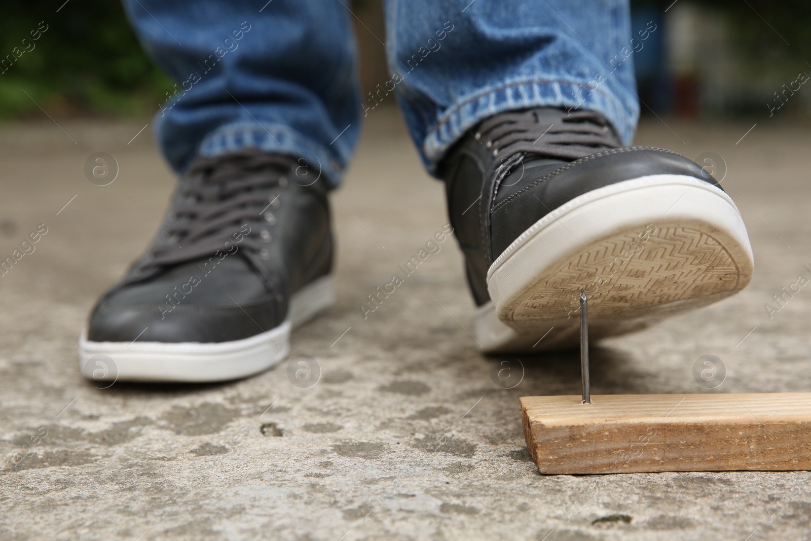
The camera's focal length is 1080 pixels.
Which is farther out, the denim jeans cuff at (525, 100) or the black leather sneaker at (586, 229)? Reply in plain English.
As for the denim jeans cuff at (525, 100) and the black leather sneaker at (586, 229), the farther away is the denim jeans cuff.
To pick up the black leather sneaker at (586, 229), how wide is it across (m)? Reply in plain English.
The real width of the black leather sneaker at (586, 229) is roughly 0.109 m.
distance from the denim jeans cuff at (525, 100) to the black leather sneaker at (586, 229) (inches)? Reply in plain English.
The straight-line distance between the denim jeans cuff at (525, 100) and the black leather sneaker at (586, 229) is 4.8 in.
